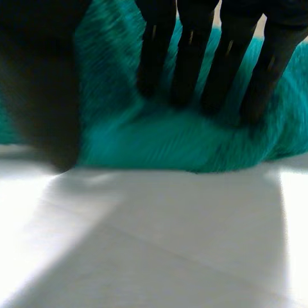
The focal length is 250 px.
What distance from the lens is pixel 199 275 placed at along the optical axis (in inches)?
5.37

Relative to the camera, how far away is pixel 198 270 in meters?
0.138

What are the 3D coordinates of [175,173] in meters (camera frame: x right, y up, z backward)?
(0.015, -0.013, -0.172)

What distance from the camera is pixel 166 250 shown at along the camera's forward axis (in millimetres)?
143

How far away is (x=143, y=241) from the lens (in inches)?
5.73

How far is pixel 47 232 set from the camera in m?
0.147

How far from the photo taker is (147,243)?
145mm

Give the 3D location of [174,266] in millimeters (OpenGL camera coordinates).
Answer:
(11, -61, -139)

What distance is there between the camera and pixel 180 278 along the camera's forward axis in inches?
5.33

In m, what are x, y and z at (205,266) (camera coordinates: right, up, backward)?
(0.028, -0.062, -0.139)

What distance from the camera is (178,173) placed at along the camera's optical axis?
17.1 centimetres

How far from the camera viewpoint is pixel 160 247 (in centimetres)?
14.4
